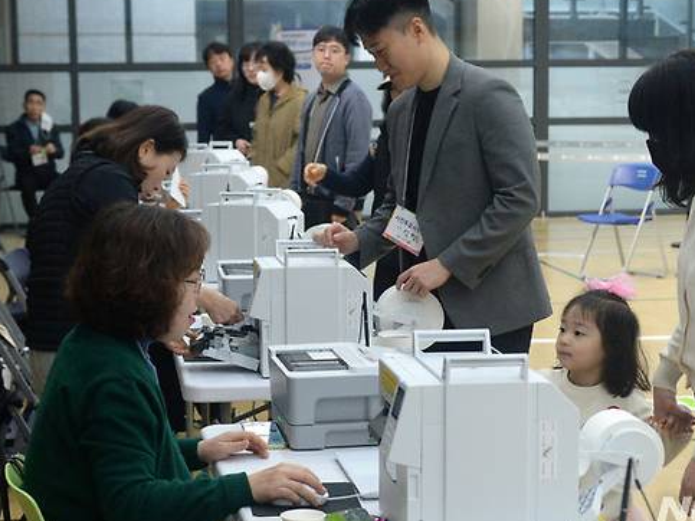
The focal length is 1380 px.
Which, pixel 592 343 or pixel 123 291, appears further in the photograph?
pixel 592 343

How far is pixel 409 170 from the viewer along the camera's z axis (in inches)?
133

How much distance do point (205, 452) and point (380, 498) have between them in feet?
1.46

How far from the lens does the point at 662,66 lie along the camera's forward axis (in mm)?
2196

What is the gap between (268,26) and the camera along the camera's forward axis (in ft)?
40.8

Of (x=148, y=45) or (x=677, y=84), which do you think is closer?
(x=677, y=84)

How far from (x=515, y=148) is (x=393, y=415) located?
140cm

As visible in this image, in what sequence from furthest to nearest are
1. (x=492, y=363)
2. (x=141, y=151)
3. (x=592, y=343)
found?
(x=141, y=151), (x=592, y=343), (x=492, y=363)

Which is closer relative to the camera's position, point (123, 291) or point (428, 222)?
point (123, 291)

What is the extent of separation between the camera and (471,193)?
10.7ft

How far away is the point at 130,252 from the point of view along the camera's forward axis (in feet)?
6.73

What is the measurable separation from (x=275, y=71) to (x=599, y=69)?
6308mm

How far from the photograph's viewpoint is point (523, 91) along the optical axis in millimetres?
12662

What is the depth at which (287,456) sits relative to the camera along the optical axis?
2472mm

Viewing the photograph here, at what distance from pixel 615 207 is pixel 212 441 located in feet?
34.3

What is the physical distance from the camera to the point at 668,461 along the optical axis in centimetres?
240

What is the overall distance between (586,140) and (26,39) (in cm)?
509

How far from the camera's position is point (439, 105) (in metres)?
3.26

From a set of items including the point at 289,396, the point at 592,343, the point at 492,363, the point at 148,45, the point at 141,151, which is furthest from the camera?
the point at 148,45

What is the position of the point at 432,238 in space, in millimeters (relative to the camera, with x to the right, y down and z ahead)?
(203, -53, 3289)

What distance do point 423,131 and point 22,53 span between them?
9.39 m

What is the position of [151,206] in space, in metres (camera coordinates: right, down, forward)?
(-0.30, -0.08, 2.15)

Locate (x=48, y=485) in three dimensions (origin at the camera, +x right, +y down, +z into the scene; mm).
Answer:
(-450, 339, 2083)
